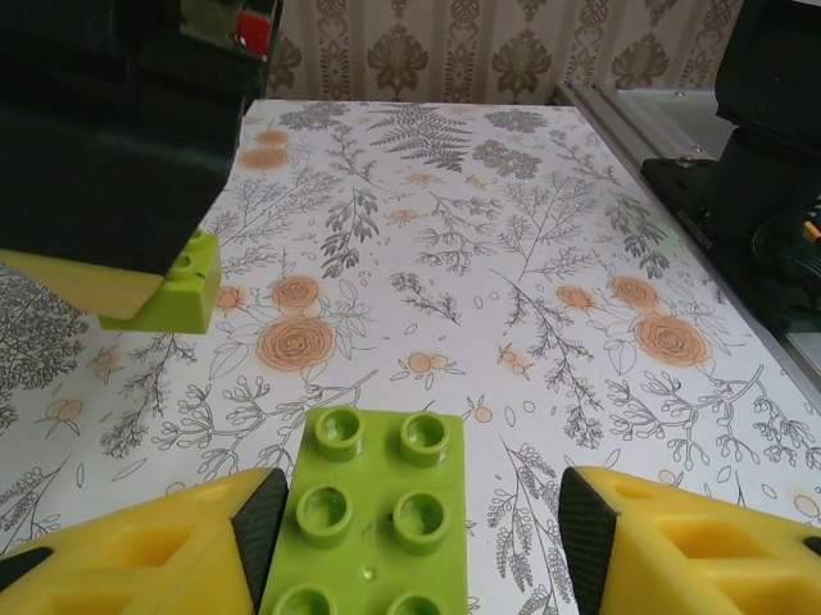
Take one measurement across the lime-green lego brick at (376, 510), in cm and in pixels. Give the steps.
True size ≈ 3.1 cm
Endpoints: (285, 510), (465, 510)
Apparent size = 465 − 285 = 180 px
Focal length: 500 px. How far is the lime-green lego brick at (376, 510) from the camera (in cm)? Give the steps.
Distance from the camera = focal length × true size ÷ apparent size = 500 × 3.1 ÷ 180 = 8.6 cm
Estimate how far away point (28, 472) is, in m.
0.200
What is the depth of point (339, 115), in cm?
48.6
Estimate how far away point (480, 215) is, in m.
0.359
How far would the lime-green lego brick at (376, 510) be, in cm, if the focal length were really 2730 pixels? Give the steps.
Distance from the camera = focal length × true size ÷ apparent size = 2730 × 3.1 ÷ 180 = 47.0 cm
